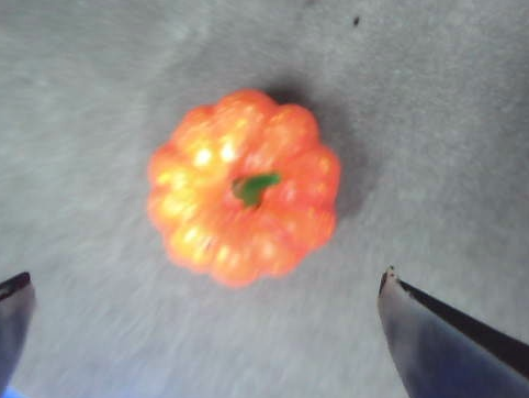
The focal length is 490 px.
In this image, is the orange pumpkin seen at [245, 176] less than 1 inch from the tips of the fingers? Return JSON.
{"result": false}

